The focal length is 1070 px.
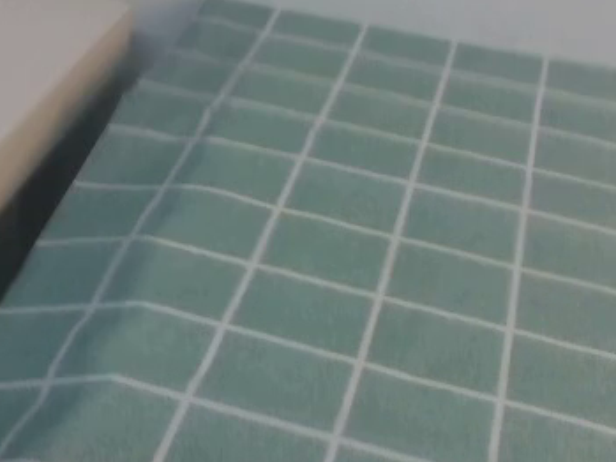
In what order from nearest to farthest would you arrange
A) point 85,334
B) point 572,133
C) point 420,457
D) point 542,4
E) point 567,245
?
point 420,457, point 85,334, point 567,245, point 572,133, point 542,4

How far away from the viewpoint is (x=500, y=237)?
1.441 feet

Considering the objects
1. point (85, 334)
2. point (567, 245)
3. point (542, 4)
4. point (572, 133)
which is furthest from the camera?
point (542, 4)

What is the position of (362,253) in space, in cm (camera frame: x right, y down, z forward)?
(2.1, 0.9, 41.9)

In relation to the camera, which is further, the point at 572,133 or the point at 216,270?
the point at 572,133

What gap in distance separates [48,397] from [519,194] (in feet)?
0.761

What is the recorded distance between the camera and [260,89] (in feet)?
1.719

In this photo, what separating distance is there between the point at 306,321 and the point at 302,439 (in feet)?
0.197

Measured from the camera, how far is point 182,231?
0.418 m

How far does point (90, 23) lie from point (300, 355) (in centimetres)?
26.7

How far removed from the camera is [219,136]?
484 mm

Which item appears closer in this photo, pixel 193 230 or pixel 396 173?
pixel 193 230

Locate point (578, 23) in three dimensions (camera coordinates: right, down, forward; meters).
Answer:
(0.140, -0.107, 0.573)

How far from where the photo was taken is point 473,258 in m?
0.425

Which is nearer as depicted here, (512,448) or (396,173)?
(512,448)

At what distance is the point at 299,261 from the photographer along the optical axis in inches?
16.09

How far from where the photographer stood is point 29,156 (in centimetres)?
48.2

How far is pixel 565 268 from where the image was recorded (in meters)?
0.426

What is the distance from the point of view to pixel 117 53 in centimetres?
57.8

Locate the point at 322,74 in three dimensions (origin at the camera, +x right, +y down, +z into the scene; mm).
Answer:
(7, -77, 543)

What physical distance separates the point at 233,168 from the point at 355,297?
0.098 metres

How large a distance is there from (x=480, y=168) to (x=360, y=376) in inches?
6.34

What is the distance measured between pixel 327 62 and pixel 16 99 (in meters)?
0.158
